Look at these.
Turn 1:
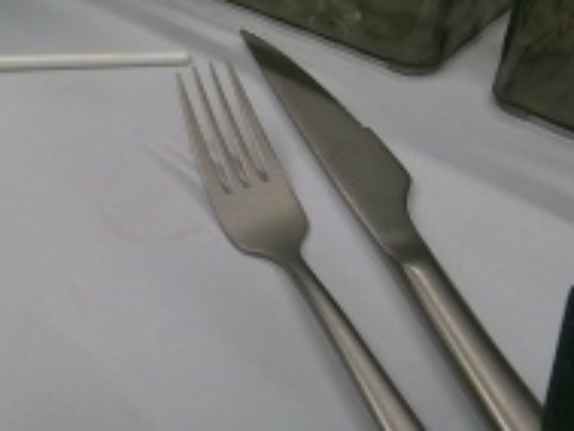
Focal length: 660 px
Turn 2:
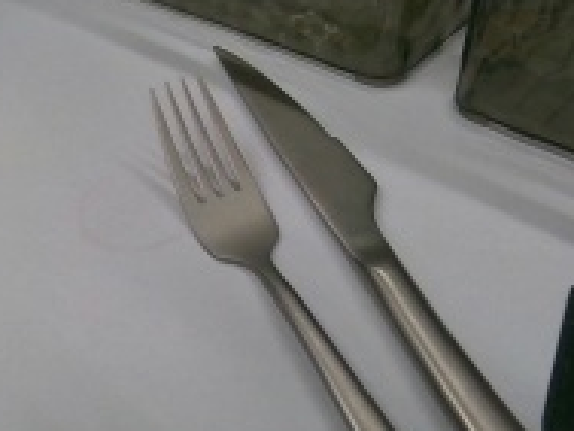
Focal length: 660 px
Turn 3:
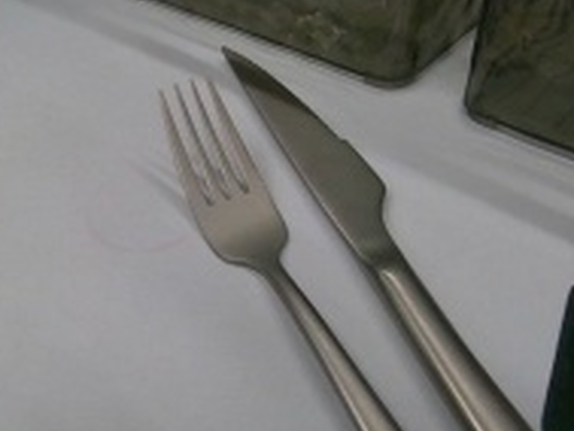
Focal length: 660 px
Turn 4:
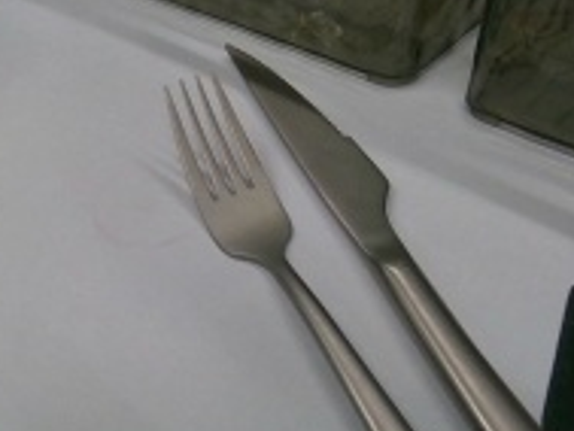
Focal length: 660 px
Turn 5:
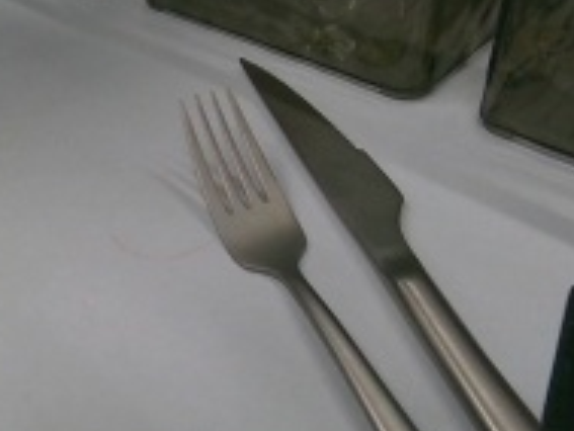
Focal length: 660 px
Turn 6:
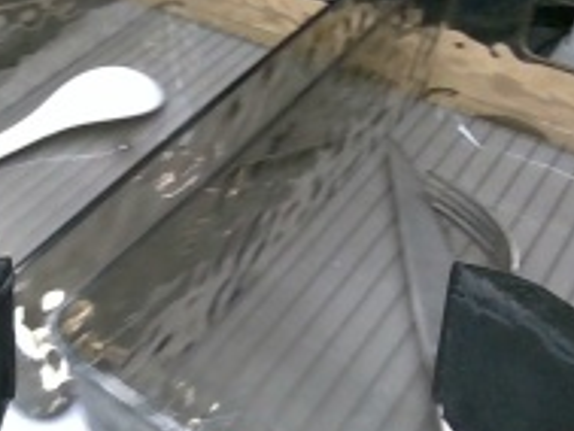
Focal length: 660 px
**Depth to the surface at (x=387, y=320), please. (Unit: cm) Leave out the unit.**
25.4

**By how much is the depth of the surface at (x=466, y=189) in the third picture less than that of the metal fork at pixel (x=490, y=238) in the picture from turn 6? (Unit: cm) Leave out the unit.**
8.5

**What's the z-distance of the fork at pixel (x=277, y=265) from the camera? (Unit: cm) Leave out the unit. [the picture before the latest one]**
18.9

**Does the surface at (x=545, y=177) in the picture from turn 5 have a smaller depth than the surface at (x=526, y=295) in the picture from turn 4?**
no

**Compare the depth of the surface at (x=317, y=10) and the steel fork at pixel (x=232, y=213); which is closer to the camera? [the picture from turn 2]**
steel fork at pixel (x=232, y=213)

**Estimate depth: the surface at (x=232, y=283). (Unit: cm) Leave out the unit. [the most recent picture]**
24.6

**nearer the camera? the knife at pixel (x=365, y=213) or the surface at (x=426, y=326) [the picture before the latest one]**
surface at (x=426, y=326)

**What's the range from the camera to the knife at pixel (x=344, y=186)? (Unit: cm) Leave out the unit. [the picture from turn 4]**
20.3

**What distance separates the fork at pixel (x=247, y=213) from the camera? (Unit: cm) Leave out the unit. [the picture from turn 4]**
20.0

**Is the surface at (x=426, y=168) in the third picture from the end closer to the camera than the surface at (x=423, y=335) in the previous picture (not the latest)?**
no

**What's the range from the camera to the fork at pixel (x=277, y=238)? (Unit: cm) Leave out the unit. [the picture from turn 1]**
18.1

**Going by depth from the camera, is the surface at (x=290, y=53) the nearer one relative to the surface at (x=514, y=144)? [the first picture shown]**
no

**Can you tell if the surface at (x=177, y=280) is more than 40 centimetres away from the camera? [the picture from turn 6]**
no

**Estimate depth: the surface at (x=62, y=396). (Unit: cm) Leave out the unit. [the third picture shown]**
15.7

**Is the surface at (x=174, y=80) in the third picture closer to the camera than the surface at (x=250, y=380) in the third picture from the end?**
no

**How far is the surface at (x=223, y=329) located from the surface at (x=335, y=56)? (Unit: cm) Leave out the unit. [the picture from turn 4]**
12.3

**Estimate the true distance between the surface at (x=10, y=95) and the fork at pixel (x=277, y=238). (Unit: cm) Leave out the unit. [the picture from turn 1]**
12.8

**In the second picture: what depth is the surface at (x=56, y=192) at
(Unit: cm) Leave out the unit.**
20.9

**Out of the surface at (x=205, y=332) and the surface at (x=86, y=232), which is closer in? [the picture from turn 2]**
surface at (x=205, y=332)

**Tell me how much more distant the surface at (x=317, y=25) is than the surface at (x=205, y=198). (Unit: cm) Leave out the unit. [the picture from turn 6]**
5.4

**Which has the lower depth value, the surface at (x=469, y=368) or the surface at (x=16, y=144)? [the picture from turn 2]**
surface at (x=469, y=368)

